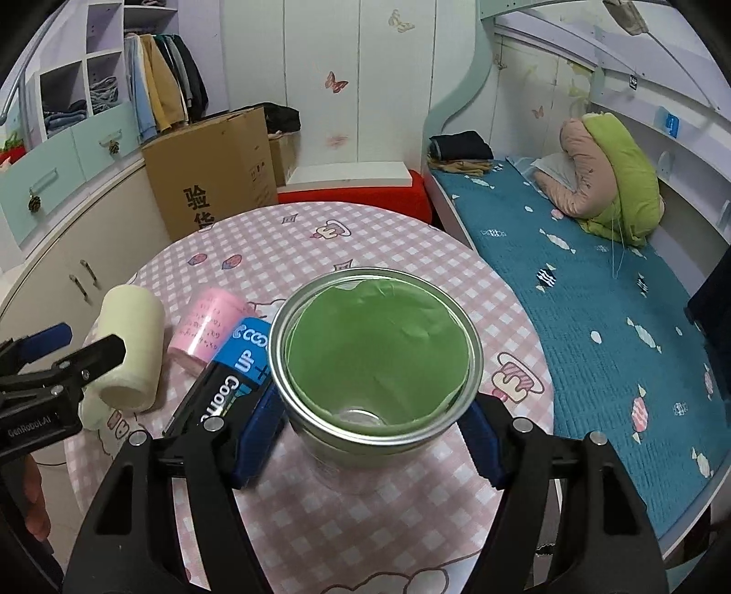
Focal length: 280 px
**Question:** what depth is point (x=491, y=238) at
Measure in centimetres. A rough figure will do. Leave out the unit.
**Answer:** 87

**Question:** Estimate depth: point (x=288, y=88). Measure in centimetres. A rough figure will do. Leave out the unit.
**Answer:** 118

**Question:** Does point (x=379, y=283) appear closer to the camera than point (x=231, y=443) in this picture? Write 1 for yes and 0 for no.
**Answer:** 0

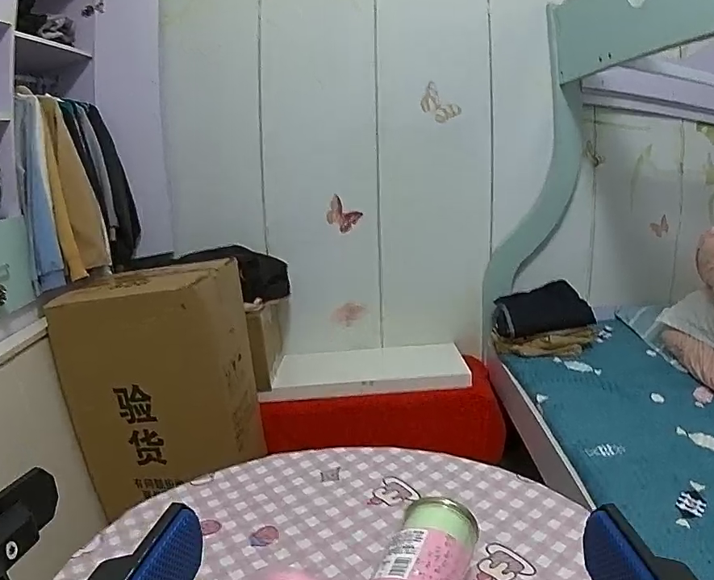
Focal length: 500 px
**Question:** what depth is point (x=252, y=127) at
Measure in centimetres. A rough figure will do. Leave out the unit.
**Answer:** 165

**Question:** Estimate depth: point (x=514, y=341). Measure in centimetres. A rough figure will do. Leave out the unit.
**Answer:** 155

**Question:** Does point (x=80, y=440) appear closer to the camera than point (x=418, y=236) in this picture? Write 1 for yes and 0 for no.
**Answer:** 1

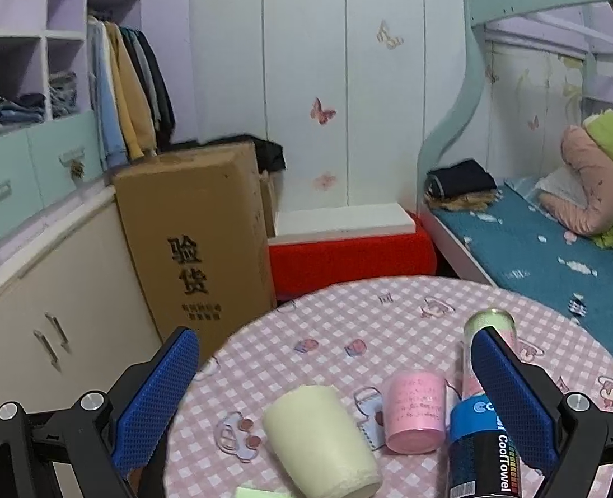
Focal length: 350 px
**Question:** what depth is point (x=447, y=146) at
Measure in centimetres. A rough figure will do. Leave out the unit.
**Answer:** 163

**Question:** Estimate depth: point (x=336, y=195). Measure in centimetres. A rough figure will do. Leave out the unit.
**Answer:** 176

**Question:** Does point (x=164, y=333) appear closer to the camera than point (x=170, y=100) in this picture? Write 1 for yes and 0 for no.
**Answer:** 1

